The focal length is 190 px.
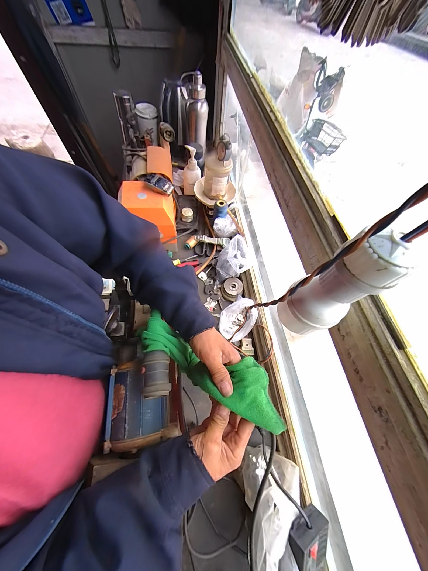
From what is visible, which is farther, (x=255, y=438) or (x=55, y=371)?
(x=255, y=438)

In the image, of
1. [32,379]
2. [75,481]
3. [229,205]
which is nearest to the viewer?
[32,379]

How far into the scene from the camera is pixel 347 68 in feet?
4.873

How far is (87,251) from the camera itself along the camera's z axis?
0.261 metres

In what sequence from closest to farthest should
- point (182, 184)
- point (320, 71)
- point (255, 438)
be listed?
1. point (255, 438)
2. point (182, 184)
3. point (320, 71)

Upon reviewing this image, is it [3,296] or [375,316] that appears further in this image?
[375,316]

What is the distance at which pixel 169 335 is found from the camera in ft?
1.039

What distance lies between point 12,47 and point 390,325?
119.2 centimetres

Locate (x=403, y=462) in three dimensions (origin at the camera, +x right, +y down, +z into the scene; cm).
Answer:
(16.4, 15.3, 16.9)

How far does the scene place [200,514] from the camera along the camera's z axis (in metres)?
0.372

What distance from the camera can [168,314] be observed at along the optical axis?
1.062 feet

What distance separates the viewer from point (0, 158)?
162mm

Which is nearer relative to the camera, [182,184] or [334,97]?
[182,184]

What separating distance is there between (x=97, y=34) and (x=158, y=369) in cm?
156.6

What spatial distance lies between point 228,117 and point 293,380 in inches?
35.22

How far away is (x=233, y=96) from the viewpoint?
2.060 feet

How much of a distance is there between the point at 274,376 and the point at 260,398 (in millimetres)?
177

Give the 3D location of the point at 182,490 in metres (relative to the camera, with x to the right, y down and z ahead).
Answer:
(-0.037, 0.239, 0.226)

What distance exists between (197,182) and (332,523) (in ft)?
2.711

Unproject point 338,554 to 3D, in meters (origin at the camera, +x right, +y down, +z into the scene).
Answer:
(0.187, 0.403, 0.291)

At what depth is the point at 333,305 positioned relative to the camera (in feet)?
0.572

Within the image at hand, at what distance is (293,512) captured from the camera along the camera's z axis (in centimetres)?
30.5

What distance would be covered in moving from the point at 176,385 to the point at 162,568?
24.8cm
